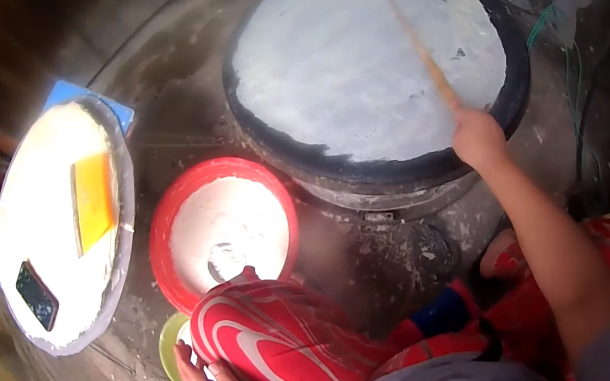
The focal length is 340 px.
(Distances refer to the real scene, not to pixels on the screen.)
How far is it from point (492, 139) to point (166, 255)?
72.3 cm

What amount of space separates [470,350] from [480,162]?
0.771 feet

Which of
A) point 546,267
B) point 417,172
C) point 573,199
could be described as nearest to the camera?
point 546,267

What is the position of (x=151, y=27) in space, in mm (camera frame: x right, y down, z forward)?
(-638, -656, 1144)

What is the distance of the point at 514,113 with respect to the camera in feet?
1.58

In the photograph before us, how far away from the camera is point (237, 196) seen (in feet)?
2.58

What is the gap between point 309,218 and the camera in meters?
0.78

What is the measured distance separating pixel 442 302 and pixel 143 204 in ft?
2.71

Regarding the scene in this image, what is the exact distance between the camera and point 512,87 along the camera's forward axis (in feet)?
1.59

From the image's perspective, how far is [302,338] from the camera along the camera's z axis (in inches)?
15.02

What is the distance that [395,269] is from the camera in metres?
0.73

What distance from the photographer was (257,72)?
589 mm

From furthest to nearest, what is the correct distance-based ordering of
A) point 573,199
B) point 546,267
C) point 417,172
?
point 573,199 > point 417,172 > point 546,267

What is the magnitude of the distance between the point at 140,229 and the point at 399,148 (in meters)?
0.76

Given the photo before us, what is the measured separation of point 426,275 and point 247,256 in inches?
16.15

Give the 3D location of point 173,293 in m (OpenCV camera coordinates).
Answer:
(-0.302, 0.230, 0.690)

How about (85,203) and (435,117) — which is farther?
(85,203)

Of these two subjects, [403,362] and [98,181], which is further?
[98,181]

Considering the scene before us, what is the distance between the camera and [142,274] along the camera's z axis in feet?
2.79

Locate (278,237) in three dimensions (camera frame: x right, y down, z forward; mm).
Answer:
(-59, 103, 737)

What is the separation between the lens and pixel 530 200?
0.31m

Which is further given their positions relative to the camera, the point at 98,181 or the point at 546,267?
the point at 98,181

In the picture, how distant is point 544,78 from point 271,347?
105.4 centimetres
